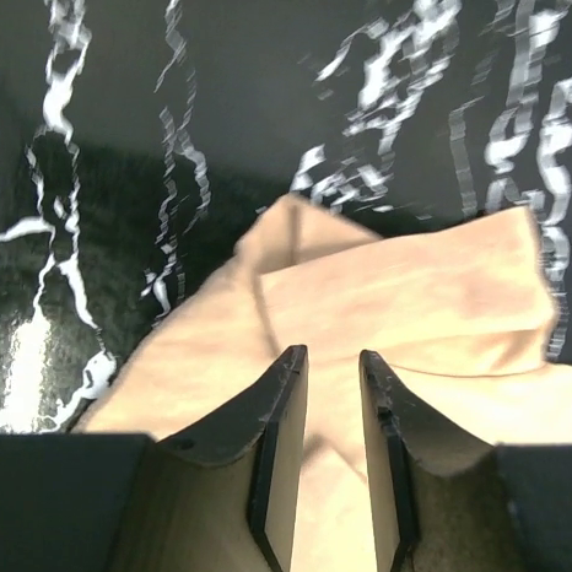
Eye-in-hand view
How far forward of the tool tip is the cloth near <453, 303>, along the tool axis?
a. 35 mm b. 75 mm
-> b. 75 mm
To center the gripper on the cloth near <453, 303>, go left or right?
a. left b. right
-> b. right
